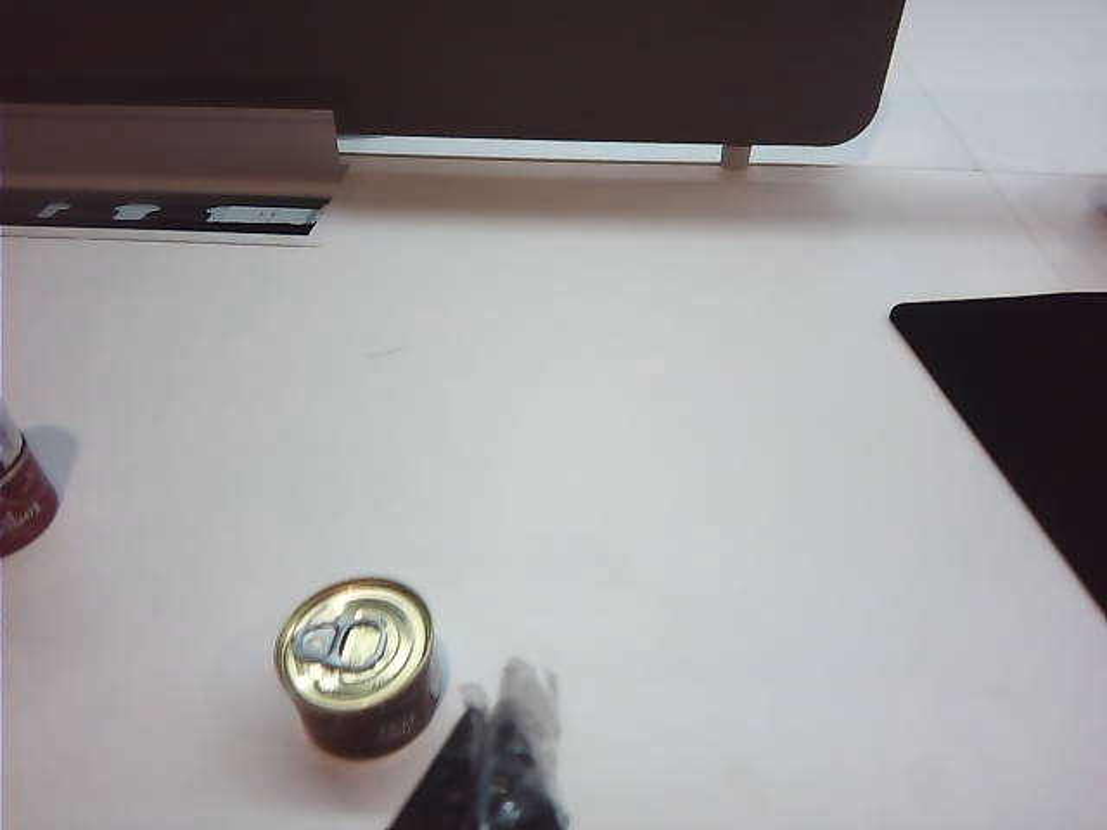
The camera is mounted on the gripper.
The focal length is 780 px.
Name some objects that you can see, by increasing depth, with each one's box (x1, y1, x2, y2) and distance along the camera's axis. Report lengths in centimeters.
small tin can: [275, 578, 445, 757]; 27.2 cm
small tin can: [0, 401, 59, 557]; 35.2 cm
black mat: [891, 294, 1107, 614]; 44.7 cm

